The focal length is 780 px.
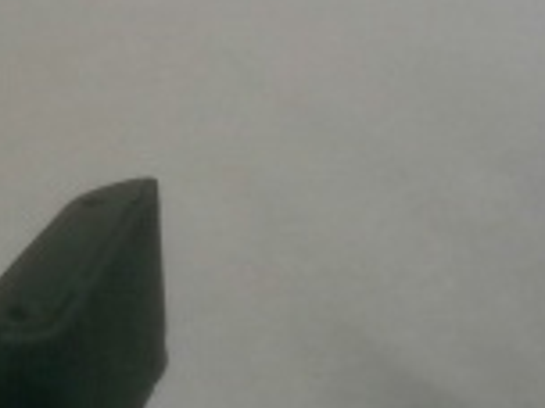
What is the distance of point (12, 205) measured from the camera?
188 millimetres

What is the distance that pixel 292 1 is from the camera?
212 mm

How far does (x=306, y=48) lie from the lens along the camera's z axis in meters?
0.203

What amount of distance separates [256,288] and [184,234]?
0.072 ft

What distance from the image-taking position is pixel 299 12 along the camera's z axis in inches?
8.26

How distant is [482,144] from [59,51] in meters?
0.114

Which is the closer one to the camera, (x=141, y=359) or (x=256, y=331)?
(x=141, y=359)

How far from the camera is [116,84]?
204 millimetres

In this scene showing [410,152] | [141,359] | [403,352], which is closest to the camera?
[141,359]

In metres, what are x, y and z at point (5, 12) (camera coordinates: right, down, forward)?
(-0.075, -0.054, 0.222)

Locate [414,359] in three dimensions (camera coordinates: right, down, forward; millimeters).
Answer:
(29, 31, 157)

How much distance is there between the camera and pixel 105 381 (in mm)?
77

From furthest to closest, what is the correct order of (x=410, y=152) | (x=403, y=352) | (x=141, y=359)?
1. (x=410, y=152)
2. (x=403, y=352)
3. (x=141, y=359)

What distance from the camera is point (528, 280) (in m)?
0.163

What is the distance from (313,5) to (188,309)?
9.2 cm

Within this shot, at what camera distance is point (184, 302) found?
0.557 feet

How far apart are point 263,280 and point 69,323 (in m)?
0.102

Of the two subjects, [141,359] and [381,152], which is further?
[381,152]

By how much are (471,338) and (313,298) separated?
0.111 feet

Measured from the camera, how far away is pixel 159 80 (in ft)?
0.665

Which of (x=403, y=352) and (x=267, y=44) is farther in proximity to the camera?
(x=267, y=44)

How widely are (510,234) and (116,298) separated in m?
0.112

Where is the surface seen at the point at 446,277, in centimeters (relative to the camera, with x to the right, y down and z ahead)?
(3.7, 1.6, 16.5)
